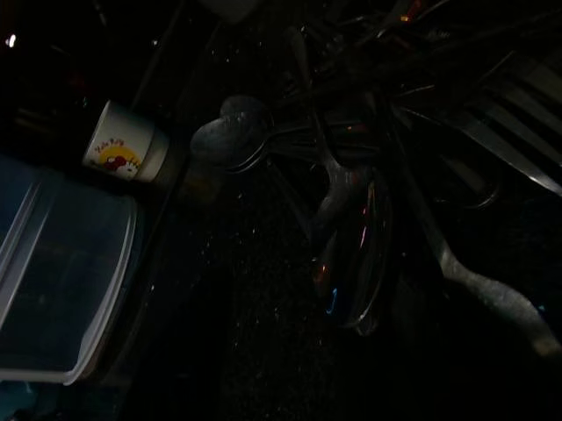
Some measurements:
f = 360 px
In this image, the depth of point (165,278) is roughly 12in.
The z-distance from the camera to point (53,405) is 18in.
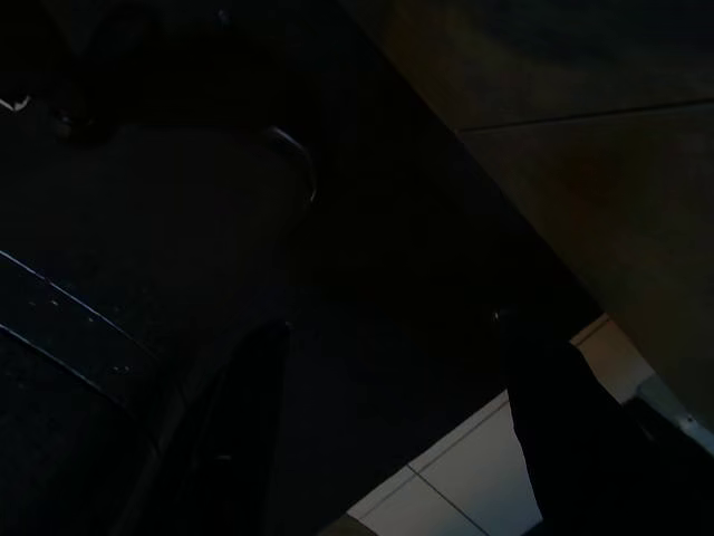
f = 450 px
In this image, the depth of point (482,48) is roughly 11in.
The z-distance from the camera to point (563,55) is 8in.
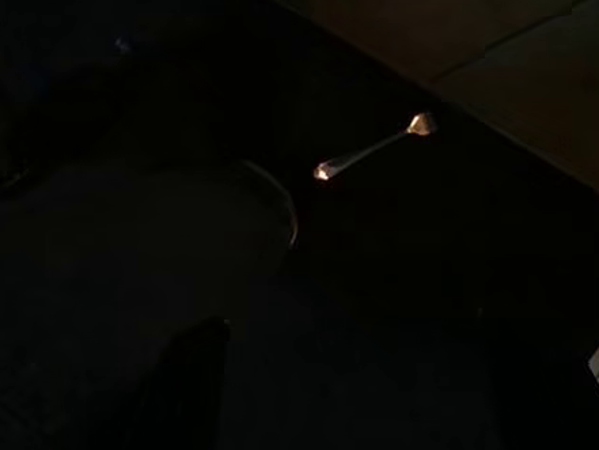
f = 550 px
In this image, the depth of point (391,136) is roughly 24in.
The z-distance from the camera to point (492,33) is 13in.
